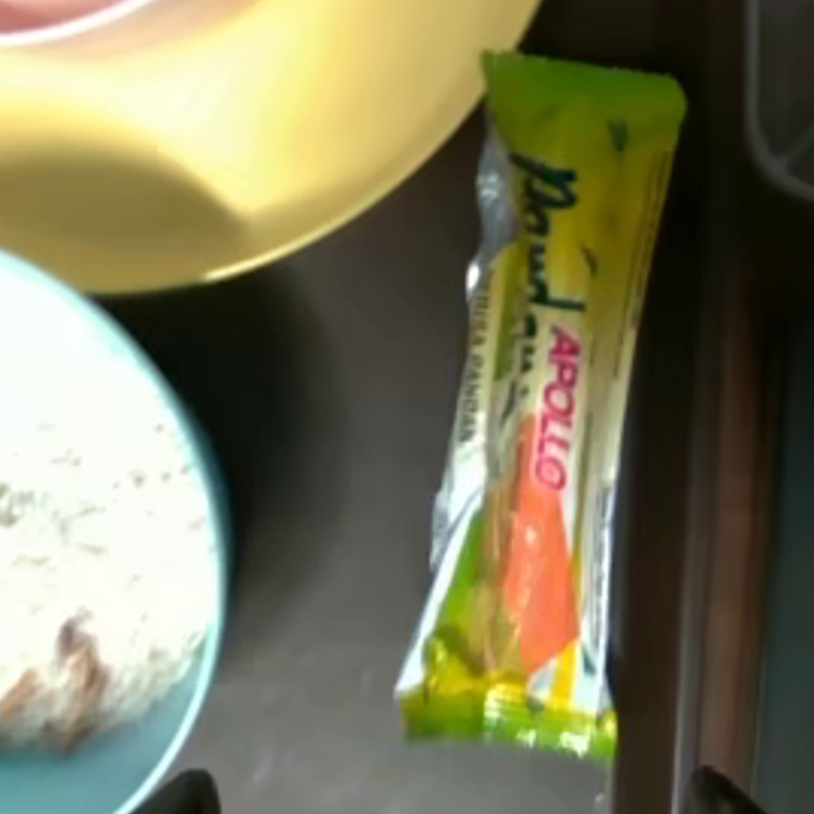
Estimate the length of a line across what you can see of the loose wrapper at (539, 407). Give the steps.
Physical span: about 12.8 cm
Endpoints: (504, 739), (577, 65)
Span in the image = sqrt((577 - 504)^2 + (739 - 65)^2) = 678 px
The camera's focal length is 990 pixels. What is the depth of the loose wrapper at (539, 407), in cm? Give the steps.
Depth = focal length * physical span / span in the image = 990 * 12.8 / 678 = 18.7 cm
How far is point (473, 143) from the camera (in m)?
0.20
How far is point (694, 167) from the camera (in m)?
0.19
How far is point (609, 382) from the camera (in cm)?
18.0
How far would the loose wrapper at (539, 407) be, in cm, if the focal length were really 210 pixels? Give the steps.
Depth = focal length * physical span / span in the image = 210 * 12.8 / 678 = 4.0 cm
